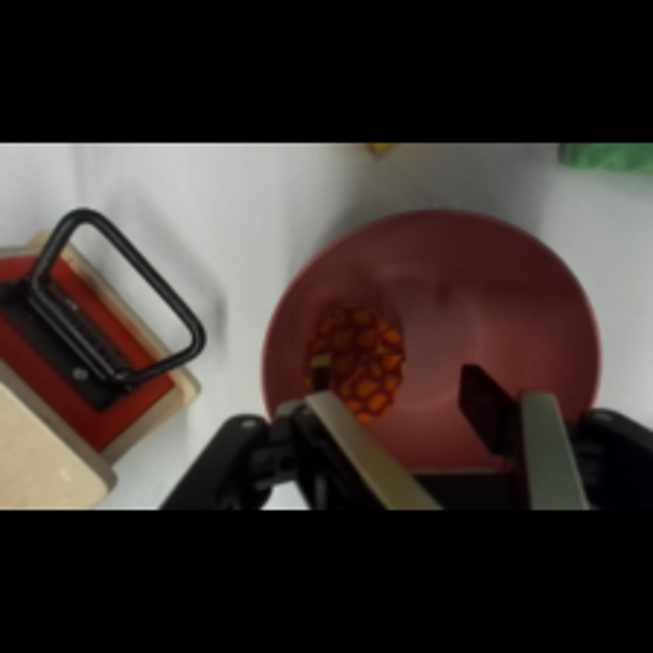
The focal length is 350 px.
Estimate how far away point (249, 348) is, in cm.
25.2
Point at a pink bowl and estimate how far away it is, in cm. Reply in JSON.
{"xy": [462, 290], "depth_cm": 22.1}
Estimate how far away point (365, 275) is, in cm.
21.8
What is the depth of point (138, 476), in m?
0.29
